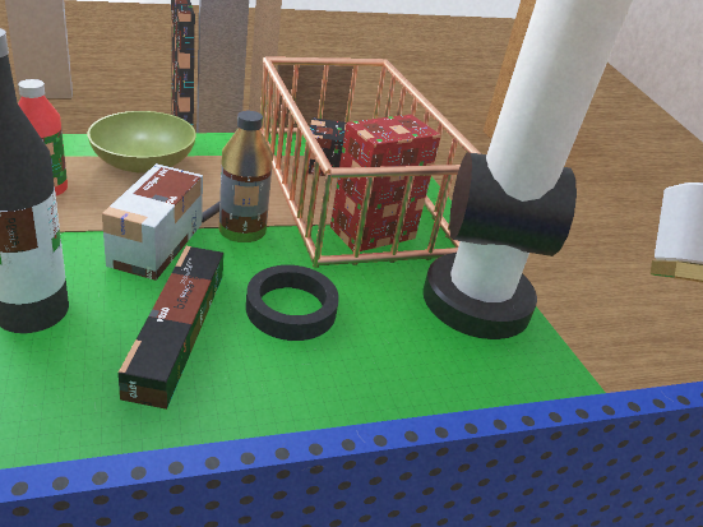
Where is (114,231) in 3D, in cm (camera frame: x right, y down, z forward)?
(-27.1, -3.6, 70.2)

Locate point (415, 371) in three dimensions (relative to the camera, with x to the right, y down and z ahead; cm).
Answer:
(6.5, 11.3, 68.5)

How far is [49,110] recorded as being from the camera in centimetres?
77.8

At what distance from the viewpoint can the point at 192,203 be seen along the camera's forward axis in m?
0.78

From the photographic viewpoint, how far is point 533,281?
2492mm

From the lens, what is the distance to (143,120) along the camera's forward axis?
0.98 metres

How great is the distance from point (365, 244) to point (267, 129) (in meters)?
0.31

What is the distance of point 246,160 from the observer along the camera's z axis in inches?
29.52

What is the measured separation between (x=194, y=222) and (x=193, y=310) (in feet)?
0.63

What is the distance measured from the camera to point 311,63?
3.359 feet

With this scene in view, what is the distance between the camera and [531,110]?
60.2 centimetres

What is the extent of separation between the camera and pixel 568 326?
230.5cm

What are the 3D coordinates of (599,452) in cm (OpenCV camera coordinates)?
(16.6, 12.7, 45.5)

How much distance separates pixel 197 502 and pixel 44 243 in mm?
347

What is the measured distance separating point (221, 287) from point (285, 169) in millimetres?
248

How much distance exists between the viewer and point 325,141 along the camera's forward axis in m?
0.96

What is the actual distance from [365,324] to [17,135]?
0.41 m
